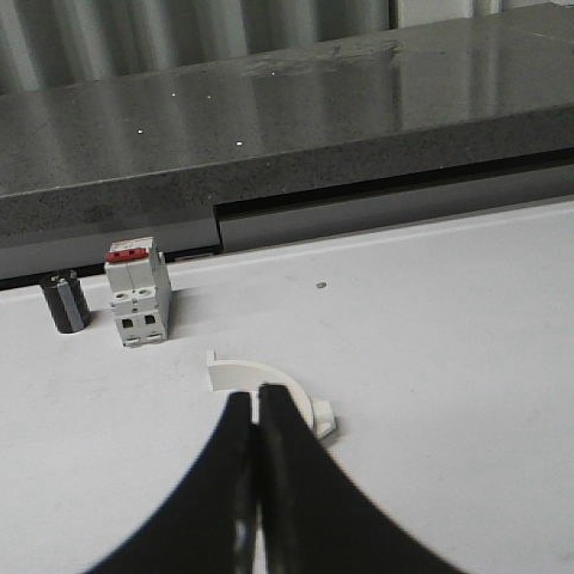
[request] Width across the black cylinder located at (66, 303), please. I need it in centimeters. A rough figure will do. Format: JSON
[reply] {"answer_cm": 3}
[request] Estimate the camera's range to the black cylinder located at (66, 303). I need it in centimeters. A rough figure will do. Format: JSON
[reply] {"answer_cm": 48}
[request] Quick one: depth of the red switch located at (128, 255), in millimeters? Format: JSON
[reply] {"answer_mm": 450}
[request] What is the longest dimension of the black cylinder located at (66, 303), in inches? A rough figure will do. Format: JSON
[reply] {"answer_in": 2}
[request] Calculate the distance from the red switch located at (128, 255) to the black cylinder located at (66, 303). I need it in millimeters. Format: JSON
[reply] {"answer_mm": 76}
